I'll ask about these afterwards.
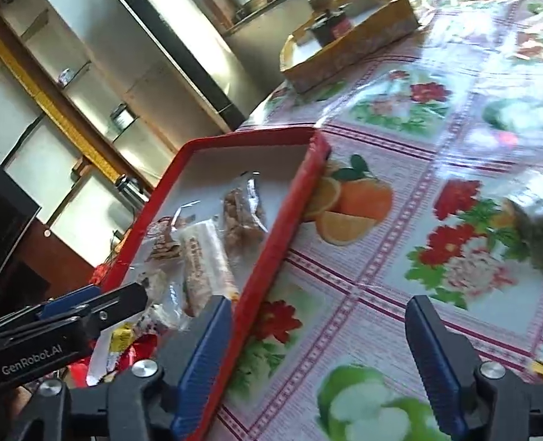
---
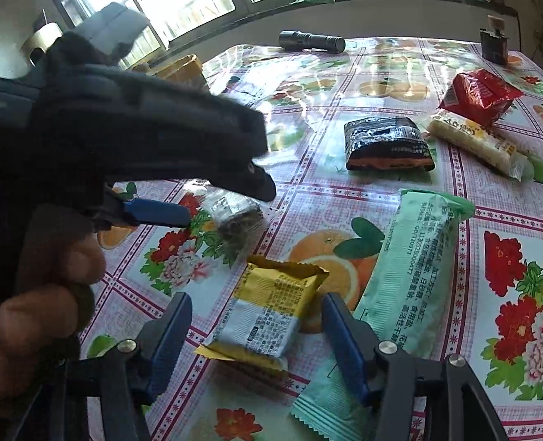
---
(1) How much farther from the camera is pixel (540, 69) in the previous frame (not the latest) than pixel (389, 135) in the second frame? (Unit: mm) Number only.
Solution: 58
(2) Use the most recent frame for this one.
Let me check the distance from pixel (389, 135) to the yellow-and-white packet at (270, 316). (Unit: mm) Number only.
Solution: 147
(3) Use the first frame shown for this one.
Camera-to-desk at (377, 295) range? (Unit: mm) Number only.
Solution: 205
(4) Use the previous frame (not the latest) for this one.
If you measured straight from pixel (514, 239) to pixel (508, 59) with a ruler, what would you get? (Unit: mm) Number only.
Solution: 222
